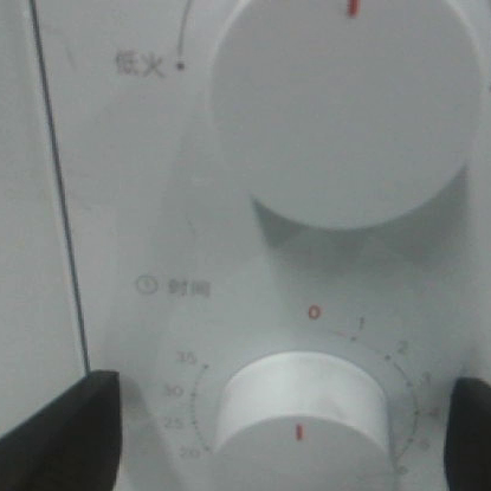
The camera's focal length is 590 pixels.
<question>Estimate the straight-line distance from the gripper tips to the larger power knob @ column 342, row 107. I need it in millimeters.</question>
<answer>71</answer>
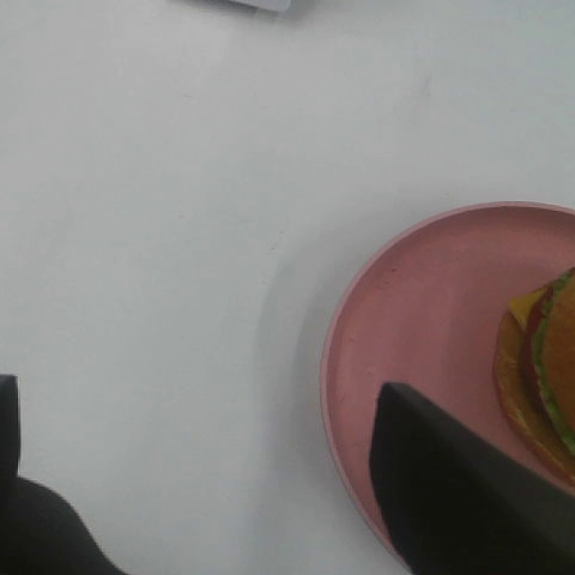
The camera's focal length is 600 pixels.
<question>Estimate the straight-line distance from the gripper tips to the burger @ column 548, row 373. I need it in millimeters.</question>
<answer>190</answer>
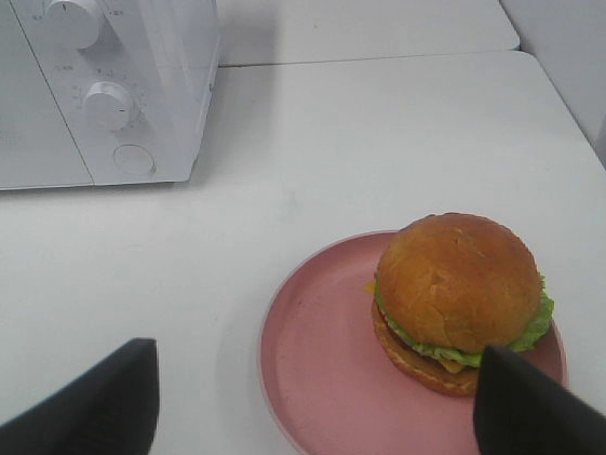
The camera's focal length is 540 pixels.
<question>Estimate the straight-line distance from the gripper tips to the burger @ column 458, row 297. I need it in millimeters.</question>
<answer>198</answer>
